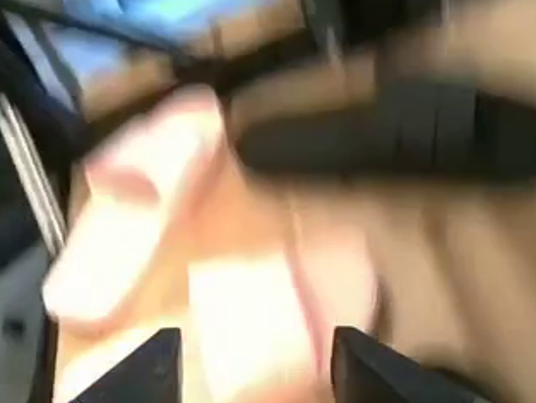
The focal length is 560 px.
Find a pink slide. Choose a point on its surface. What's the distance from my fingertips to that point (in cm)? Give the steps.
Where the fingertips would meet: at (264, 350), depth ~ 10.9 cm
Pink slide: at (153, 167), depth ~ 49.5 cm
Ahead = object depth - fingertip depth = 49.5 - 10.9 = 38.6 cm
Right of the fingertips ~ -6.1 cm
Down from the fingertips ~ -9.6 cm
Distance = sqrt(ahead**2 + right**2 + down**2) = sqrt(38.6**2 + (-6.1)**2 + (-9.6)**2) = 40.2 cm
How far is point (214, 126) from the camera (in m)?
0.52
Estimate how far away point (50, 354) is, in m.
0.48
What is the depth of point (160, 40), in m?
0.54
